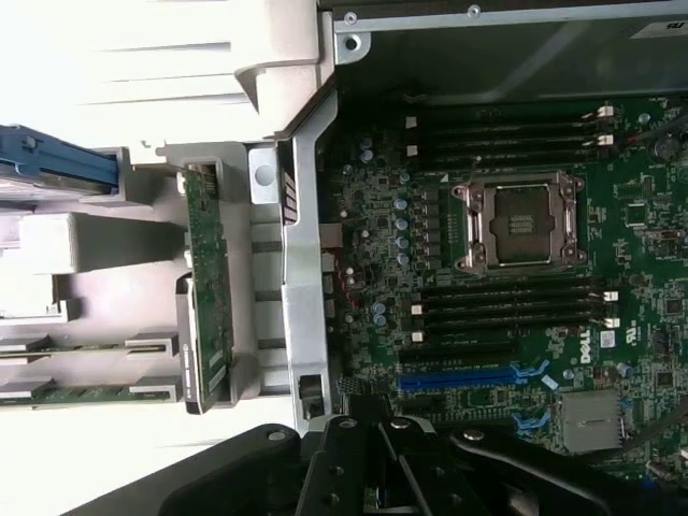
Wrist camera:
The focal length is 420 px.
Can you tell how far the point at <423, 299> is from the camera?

Somewhere near 31.9 centimetres.

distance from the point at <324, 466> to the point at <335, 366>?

The distance is about 21.3 centimetres.

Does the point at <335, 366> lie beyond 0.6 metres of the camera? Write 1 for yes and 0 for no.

0

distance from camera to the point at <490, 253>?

32.0 centimetres from the camera.

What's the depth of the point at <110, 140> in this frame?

That's 33.4 centimetres.

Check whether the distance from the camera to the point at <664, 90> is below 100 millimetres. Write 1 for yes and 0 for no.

0

